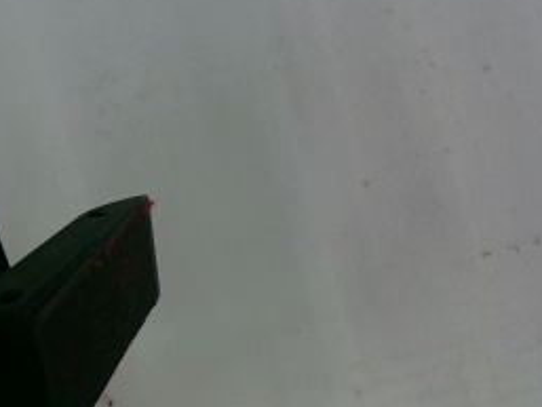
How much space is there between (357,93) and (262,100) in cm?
4.0

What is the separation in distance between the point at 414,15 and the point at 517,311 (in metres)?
0.14

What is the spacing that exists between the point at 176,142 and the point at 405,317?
13.1 centimetres

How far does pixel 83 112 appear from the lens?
0.21m

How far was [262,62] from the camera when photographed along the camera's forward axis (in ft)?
0.62

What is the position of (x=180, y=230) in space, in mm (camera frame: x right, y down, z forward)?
(-41, 13, 220)

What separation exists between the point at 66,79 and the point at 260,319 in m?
0.14

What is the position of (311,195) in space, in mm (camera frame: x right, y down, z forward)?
(18, -4, 200)

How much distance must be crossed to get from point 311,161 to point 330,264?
0.159 ft

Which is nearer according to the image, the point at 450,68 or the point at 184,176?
the point at 450,68

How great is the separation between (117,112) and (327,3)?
0.339ft

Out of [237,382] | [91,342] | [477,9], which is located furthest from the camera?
[237,382]

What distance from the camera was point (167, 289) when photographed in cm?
22.9

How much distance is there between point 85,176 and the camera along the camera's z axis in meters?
0.22

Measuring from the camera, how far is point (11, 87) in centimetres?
21.5

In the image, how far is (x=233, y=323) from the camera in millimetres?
225

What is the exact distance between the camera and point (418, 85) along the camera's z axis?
7.04 inches

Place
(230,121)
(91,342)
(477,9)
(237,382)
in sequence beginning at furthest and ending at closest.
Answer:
(237,382)
(230,121)
(477,9)
(91,342)

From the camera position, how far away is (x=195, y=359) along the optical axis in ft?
0.77

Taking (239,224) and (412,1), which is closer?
(412,1)

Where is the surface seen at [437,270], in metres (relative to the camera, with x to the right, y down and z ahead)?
(0.075, 0.030, 0.199)

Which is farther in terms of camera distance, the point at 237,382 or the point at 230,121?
the point at 237,382

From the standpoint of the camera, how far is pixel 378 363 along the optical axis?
214mm
